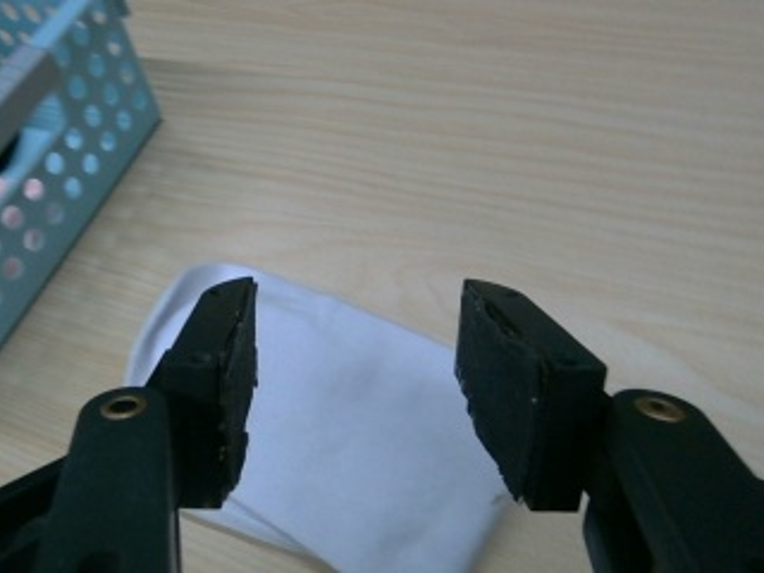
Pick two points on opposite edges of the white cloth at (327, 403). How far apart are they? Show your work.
Actual size: about 8.7 cm
Endpoints: (274, 542), (364, 310)
Apparent size = sqrt((364 - 274)^2 + (542 - 310)^2) = 249 px
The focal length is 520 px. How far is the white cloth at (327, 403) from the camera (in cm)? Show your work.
Distance = focal length * actual size / apparent size = 520 * 8.7 / 249 = 18.2 cm
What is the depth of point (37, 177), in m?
0.213
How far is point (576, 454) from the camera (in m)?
0.072
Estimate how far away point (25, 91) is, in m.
0.183
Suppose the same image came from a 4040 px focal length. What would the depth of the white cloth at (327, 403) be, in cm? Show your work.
Distance = focal length * actual size / apparent size = 4040 * 8.7 / 249 = 141.2 cm
